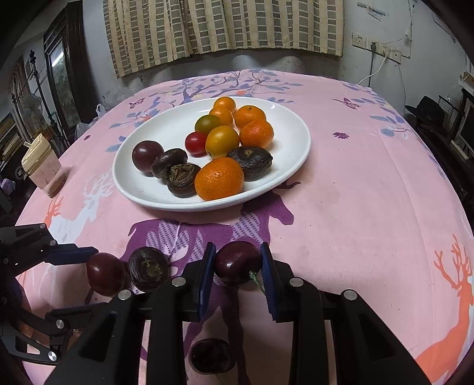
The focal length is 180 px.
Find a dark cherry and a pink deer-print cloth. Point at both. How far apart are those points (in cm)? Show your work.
Dark cherry: at (237, 262), depth ≈ 10.3 cm
Pink deer-print cloth: at (355, 192), depth ≈ 16.6 cm
Gap in the image plane ≈ 13.4 cm
Depth gap = 16.6 - 10.3 = 6.3 cm
Straight-line distance = √(gap in the image plane² + depth gap²) = √(13.4² + 6.3²) = 14.8 cm
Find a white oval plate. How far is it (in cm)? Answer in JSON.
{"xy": [290, 166], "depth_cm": 16.5}
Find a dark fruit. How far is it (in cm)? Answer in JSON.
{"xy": [210, 355], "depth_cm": 7.7}
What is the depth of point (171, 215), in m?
0.17
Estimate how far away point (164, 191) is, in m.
0.19
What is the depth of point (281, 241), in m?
0.15
